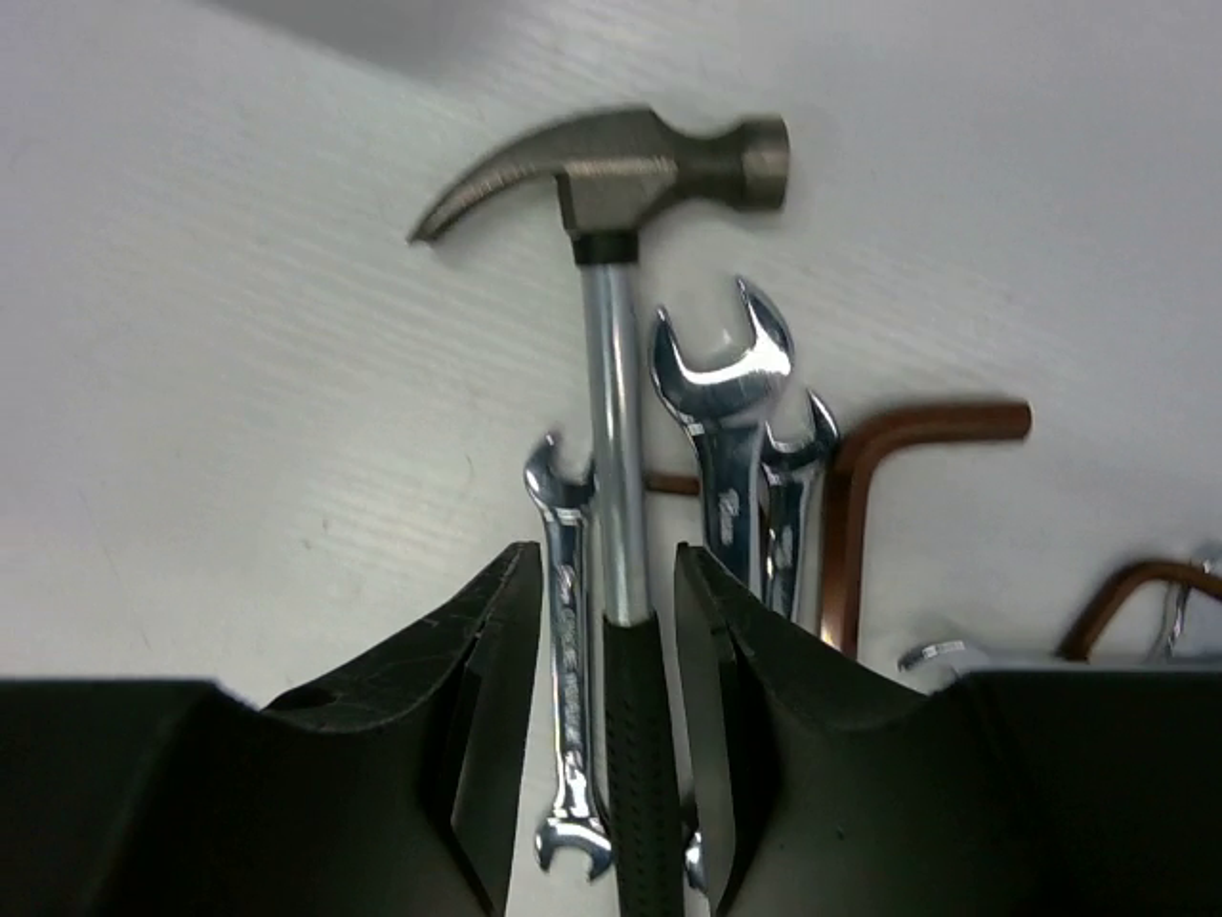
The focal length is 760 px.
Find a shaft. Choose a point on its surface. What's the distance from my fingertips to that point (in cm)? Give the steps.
Where the fingertips would meet: at (604, 560), depth: about 14.9 cm
Shaft: at (613, 358), depth: about 17.0 cm
Ahead = object depth - fingertip depth = 17.0 - 14.9 = 2.1 cm
Right of the fingertips: about 0.2 cm
Down from the fingertips: about -4.3 cm
Straight-line distance = sqrt(ahead^2 + right^2 + down^2) = sqrt(2.1^2 + 0.2^2 + (-4.3)^2) = 4.8 cm
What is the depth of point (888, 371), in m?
0.178
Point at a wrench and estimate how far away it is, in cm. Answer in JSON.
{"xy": [575, 826], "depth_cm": 21.7}
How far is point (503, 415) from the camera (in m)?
0.184
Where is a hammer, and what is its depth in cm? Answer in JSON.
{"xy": [621, 167], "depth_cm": 15.2}
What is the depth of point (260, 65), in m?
0.164
